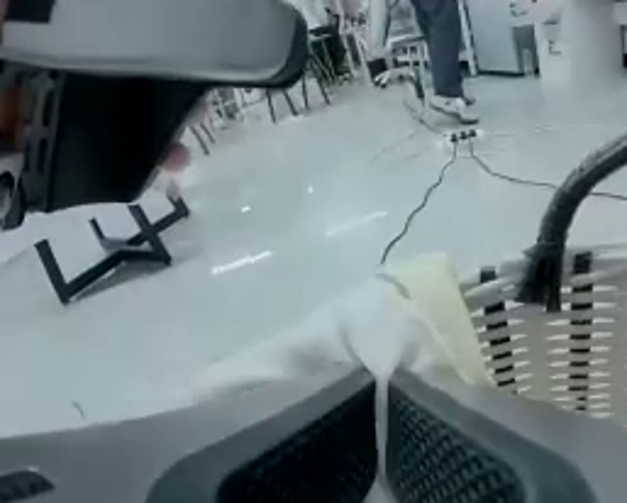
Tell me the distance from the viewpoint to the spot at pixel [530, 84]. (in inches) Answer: Around 75.3 inches.
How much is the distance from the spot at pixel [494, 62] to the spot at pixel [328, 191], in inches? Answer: Roughly 76.9 inches.
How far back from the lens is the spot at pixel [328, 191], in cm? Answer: It's 146.7 centimeters away.
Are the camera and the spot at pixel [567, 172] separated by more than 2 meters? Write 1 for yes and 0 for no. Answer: 0
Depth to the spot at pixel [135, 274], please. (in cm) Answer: 142.3 centimeters from the camera.
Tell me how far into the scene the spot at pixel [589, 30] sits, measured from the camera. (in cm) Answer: About 154.4 centimeters.
